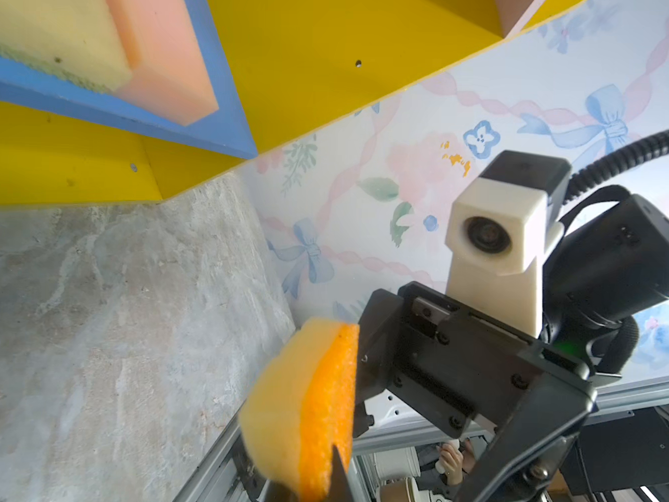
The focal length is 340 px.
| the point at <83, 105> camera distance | 15.3 cm |
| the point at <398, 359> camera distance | 22.0 cm |
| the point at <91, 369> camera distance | 25.4 cm |
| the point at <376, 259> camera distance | 74.2 cm |
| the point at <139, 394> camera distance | 29.1 cm |
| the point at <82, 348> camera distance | 25.2 cm |
